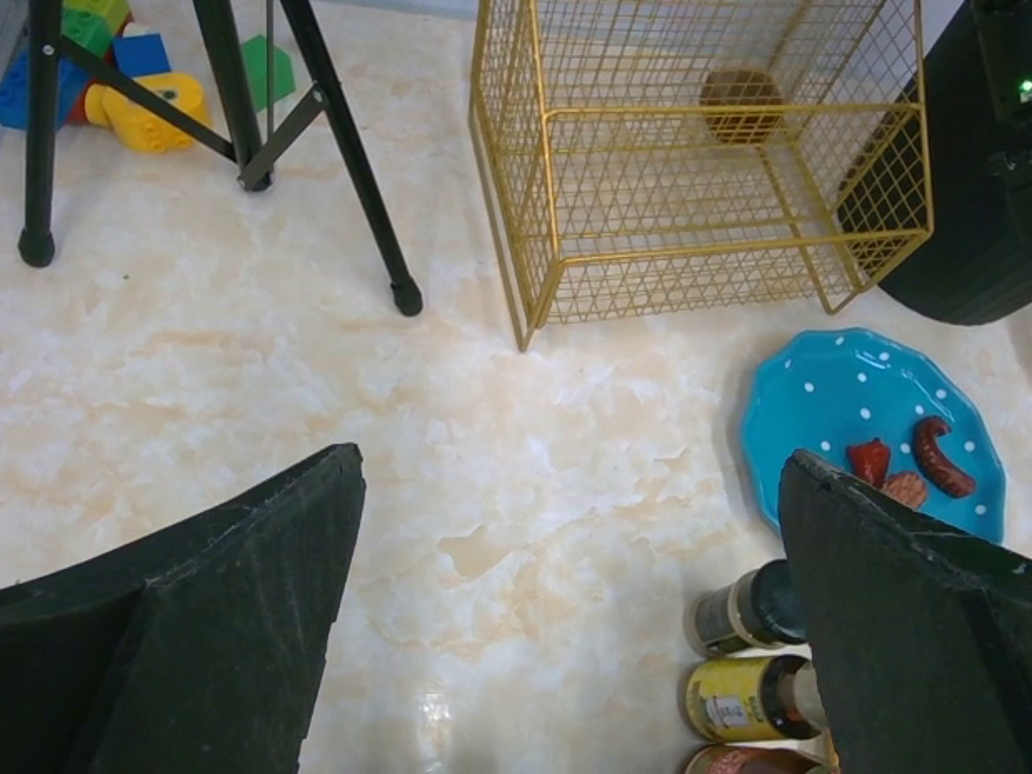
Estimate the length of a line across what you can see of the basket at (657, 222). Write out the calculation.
Actual size ≈ 30.8 cm
Opposite edges: (481, 163), (924, 137)
Size in the image = √((924 − 481)² + (163 − 137)²) = 444 px
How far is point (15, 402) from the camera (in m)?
0.415
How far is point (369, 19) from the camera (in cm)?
60.6
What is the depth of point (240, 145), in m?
0.460
